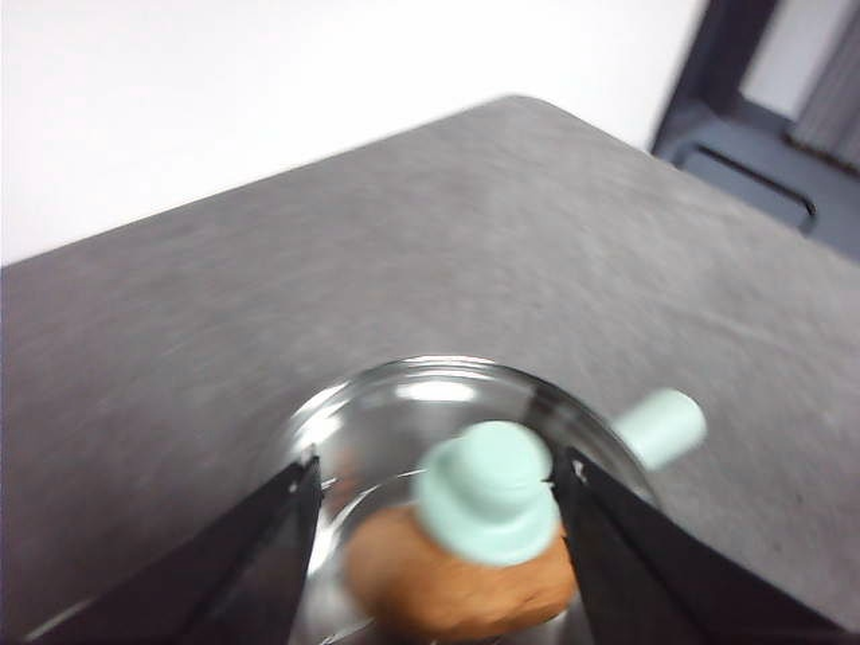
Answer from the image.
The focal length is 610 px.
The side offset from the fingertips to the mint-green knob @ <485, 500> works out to 1.3 centimetres right.
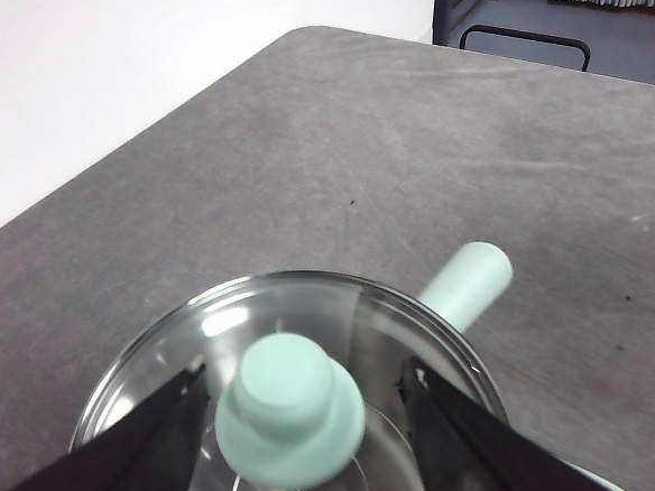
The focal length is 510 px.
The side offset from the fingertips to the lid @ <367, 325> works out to 2.8 centimetres right.
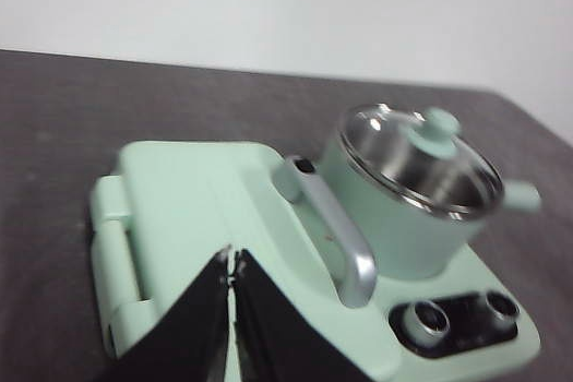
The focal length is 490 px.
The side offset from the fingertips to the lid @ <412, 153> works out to 16.8 centimetres right.
